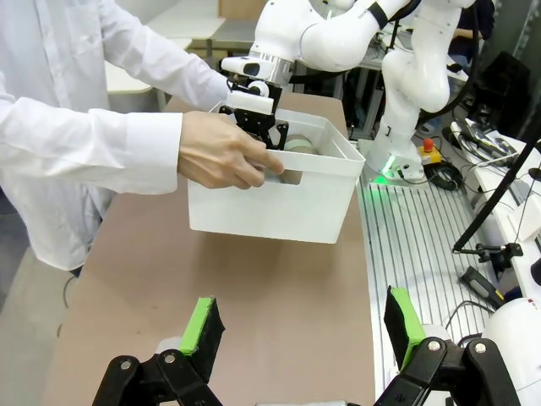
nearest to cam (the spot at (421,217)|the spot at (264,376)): The spot at (264,376).
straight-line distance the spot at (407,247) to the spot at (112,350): 79.2 cm.
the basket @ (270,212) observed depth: 45.8 cm.
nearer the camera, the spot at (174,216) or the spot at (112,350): The spot at (112,350).
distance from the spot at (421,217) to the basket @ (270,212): 66.5 cm.
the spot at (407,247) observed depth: 83.3 cm.
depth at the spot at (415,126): 90.2 cm.
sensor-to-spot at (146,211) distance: 67.2 cm.
